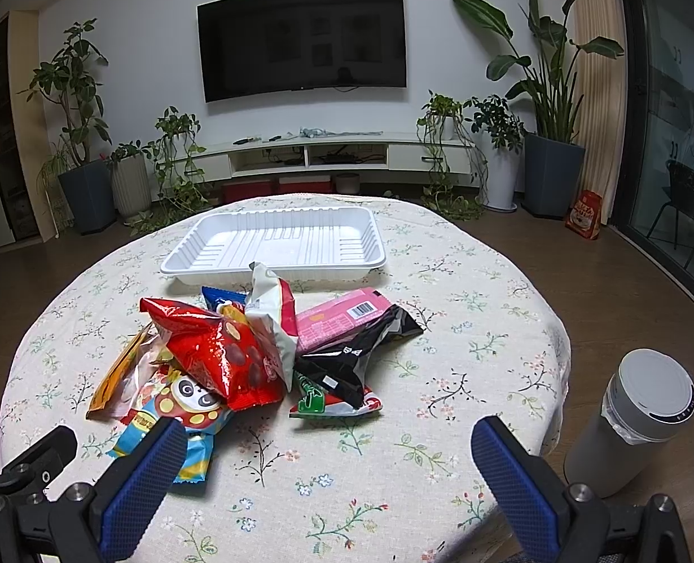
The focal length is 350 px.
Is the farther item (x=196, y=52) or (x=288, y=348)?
(x=196, y=52)

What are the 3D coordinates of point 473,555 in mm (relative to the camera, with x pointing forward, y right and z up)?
(181, 97, -195)

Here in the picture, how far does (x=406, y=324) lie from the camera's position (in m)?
0.311

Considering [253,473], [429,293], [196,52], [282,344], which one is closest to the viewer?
[253,473]

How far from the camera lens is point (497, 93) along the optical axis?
1.945 m

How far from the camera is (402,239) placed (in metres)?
0.502

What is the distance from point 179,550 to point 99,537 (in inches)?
6.19

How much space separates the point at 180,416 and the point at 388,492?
0.497ft

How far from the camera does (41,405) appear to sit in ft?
0.750

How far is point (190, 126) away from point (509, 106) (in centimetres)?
209.9

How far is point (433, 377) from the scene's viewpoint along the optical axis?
269mm

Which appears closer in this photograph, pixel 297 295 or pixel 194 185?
pixel 297 295

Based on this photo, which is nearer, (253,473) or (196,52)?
(253,473)

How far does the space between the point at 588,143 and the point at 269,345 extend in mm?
2526

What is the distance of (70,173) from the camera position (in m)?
1.809

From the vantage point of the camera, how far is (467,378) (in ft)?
0.874

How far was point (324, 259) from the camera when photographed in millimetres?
447

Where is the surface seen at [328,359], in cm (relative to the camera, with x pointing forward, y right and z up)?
(25.4, -1.4, -5.8)

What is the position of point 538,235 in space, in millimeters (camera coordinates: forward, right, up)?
(1753, 1090, 285)

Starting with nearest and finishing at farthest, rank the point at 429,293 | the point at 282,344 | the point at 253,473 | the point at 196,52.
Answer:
the point at 253,473
the point at 282,344
the point at 429,293
the point at 196,52

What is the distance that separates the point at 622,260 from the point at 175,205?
2799 mm

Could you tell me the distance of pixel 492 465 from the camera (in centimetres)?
8.5

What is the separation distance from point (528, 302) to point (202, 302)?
1.230ft
